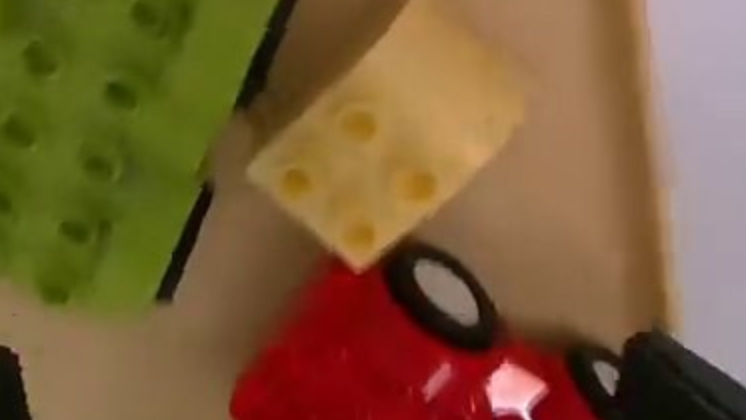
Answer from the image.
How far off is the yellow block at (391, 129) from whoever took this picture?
Maybe 0.142 metres.
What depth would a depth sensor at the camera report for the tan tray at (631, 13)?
It's roughly 0.150 metres from the lens.
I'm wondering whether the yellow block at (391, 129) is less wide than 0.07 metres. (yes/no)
yes
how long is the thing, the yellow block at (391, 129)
around 0.049 metres
